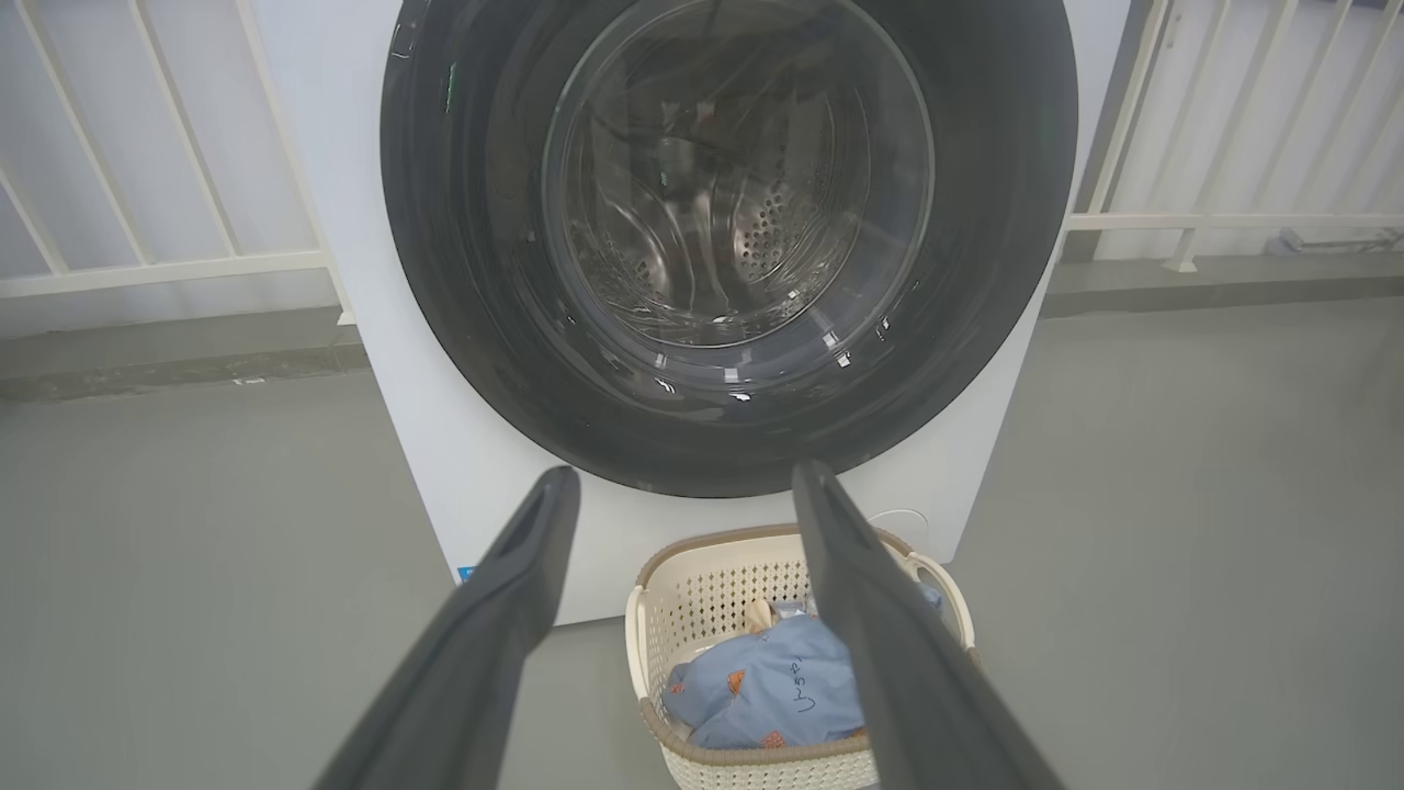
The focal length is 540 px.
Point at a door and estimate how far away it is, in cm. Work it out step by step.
Position in the image: (461, 330)
Edges: (397, 249), (1051, 249)
Apparent size = 1051 − 397 = 654 px
Real size ≈ 46.3 cm
Distance = focal length × real size / apparent size = 540 × 46.3 / 654 = 38.2 cm
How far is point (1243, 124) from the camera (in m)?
1.213
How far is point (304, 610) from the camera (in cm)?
63.5
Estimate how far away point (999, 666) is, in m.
0.561
